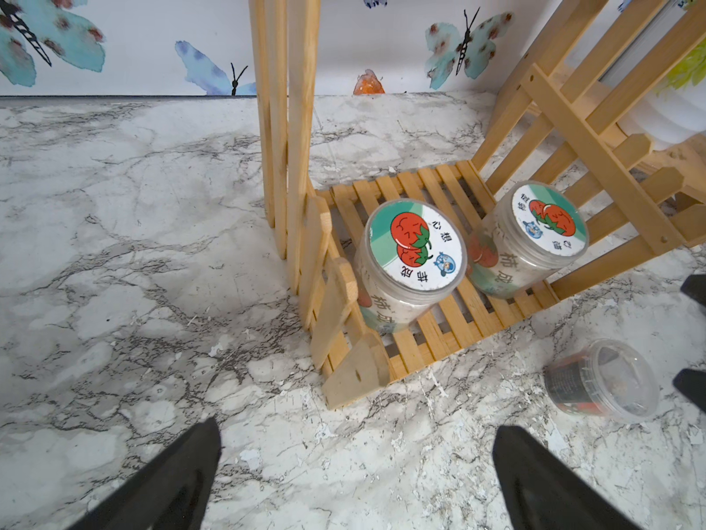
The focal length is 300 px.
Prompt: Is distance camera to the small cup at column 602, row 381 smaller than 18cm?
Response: no

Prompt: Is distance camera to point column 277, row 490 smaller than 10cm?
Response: no

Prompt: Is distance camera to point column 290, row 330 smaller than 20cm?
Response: no

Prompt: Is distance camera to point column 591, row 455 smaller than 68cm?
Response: yes

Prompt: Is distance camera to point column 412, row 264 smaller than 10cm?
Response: no

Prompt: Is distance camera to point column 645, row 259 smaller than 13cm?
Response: no

